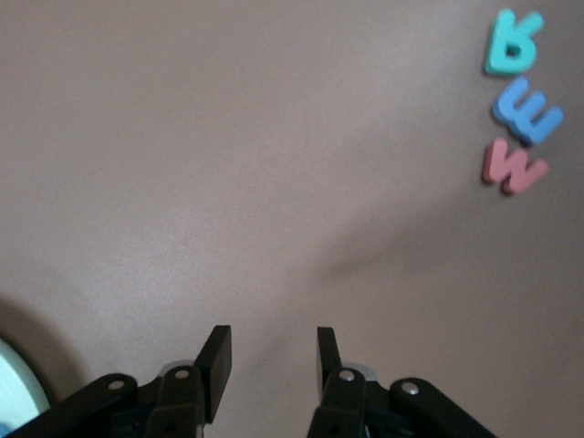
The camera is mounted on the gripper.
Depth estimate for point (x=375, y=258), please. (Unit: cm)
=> 23.2 cm
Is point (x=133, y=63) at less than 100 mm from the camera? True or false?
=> false
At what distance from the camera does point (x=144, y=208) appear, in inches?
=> 9.5 in
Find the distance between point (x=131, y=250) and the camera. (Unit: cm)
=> 24.4 cm
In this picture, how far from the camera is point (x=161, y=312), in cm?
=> 24.5 cm
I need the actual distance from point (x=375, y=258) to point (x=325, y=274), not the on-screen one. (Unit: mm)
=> 34 mm
